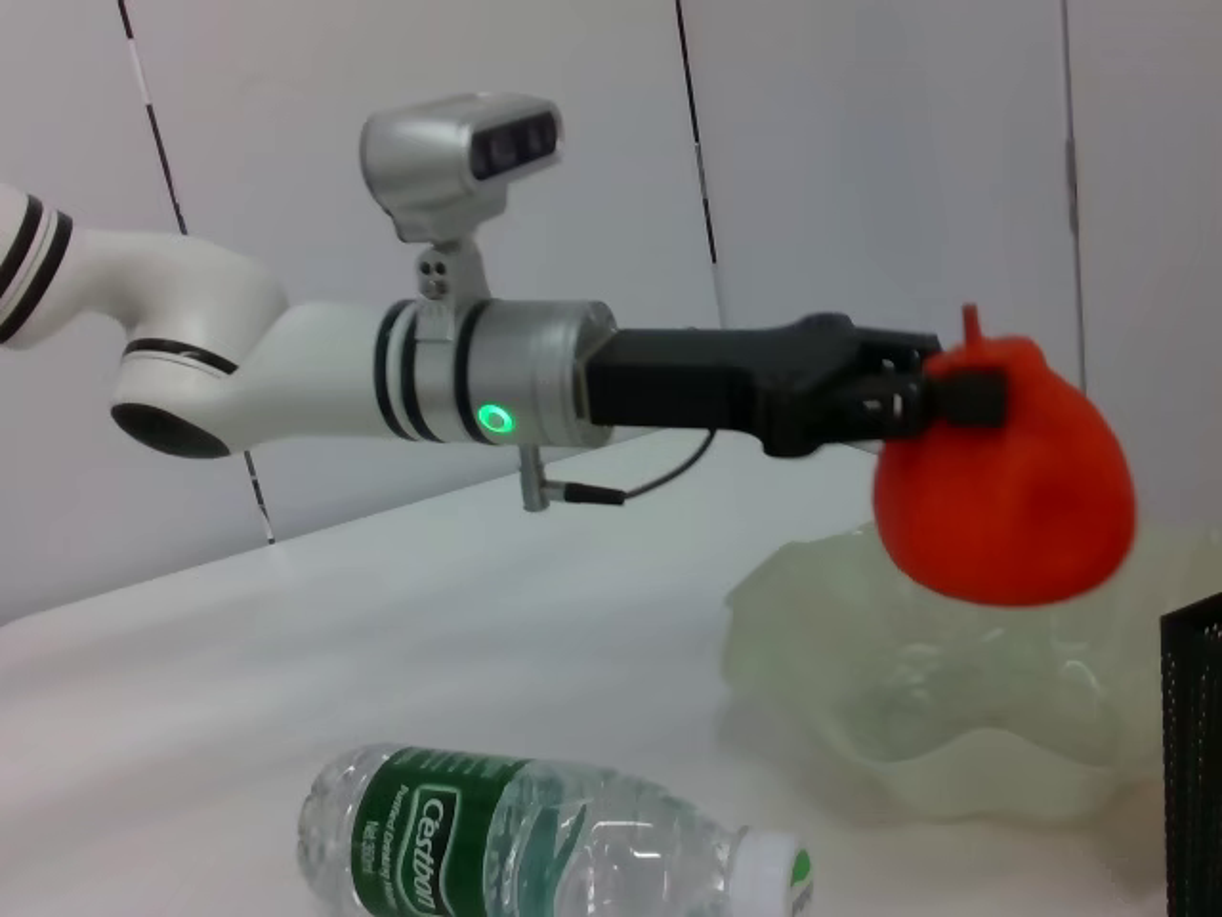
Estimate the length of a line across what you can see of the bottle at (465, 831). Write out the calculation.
Physical size ≈ 16.3 cm
Edge pixels: (300, 831), (755, 831)
Size in the image = 755 - 300 = 455 px
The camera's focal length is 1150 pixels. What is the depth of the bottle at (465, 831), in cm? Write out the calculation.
Depth = focal length · physical size / size in the image = 1150 · 16.3 / 455 = 41.2 cm
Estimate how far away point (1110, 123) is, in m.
0.565
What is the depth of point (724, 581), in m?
0.669
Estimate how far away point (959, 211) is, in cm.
67.9
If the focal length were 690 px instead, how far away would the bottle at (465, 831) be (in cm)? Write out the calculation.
Depth = focal length · physical size / size in the image = 690 · 16.3 / 455 = 24.7 cm
